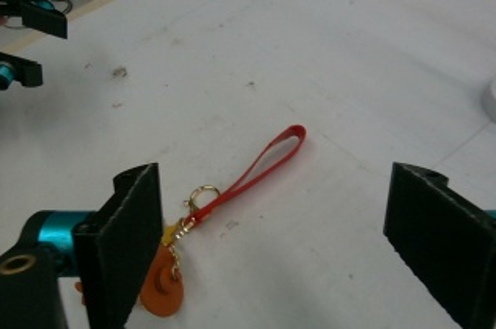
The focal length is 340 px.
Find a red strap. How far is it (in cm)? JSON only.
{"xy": [295, 130], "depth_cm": 26.3}
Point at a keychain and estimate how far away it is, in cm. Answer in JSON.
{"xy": [160, 295], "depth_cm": 19.6}
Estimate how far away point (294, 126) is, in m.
0.266
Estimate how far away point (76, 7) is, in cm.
176.7
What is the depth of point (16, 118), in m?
0.364
